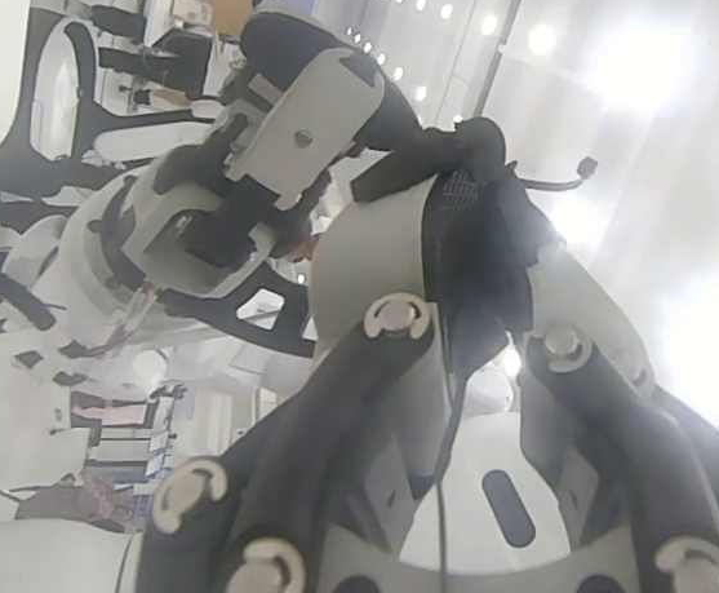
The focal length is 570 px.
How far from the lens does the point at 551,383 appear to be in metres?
0.088

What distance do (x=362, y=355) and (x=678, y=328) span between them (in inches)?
189.76

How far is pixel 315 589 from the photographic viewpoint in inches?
2.89

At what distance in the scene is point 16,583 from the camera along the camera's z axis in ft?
1.479

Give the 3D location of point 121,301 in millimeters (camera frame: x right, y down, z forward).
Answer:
(-92, -3, 269)

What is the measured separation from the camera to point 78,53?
2336 mm

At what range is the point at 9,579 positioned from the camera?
1.480ft

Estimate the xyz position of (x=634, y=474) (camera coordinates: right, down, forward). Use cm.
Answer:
(3.6, 2.3, 7.3)

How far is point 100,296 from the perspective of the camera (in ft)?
0.891

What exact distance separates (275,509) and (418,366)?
0.029 metres

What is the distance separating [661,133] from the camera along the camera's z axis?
14.051 ft

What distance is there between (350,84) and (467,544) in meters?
0.388

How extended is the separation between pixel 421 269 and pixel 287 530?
2.42 inches

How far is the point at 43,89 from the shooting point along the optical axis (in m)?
2.136

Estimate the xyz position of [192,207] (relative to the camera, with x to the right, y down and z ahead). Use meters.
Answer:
(-0.051, -0.032, 0.203)

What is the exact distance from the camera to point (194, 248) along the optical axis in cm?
21.3
